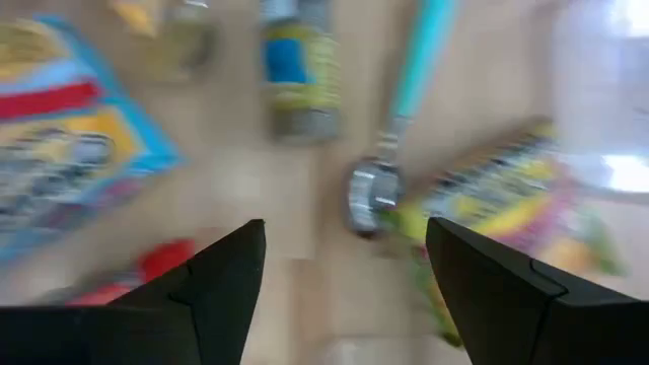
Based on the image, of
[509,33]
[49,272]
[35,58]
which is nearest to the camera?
[35,58]

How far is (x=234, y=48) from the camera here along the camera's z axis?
0.715ft

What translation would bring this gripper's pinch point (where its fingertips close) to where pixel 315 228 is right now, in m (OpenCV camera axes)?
(-0.015, 0.013, 0.113)

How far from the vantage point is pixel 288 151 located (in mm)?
221

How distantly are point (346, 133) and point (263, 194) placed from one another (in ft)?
0.226

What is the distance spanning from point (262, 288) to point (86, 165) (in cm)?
12.5

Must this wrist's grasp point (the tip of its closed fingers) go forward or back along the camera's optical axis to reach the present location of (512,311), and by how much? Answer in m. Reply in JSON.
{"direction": "back", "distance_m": 0.035}

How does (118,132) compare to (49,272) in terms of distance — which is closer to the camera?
(118,132)

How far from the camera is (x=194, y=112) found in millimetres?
215

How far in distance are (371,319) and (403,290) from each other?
0.029 meters

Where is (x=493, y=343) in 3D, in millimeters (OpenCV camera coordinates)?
(41, 39, 80)

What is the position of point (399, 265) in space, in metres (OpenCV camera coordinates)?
(0.052, 0.058, 0.227)

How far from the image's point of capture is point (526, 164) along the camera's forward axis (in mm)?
198

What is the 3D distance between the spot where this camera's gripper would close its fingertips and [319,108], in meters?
0.093

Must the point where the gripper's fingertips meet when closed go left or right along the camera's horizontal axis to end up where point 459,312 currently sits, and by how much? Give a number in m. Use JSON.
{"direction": "right", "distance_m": 0.030}

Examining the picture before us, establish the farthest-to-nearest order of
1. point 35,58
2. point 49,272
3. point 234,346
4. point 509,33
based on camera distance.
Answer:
point 509,33 → point 49,272 → point 35,58 → point 234,346

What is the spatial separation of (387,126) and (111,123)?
16.7 centimetres

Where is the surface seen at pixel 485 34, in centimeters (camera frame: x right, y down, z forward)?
(11.7, -10.5, 23.5)

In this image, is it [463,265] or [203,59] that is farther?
[203,59]

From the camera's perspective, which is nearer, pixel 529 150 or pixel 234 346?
pixel 234 346

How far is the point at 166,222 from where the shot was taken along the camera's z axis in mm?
212

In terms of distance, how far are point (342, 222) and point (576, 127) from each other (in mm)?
187

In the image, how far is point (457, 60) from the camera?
23.3 centimetres

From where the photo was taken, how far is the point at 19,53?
172 mm

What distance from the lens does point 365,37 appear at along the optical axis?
22.7cm

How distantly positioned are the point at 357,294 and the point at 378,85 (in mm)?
143

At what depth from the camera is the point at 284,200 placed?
0.220 m
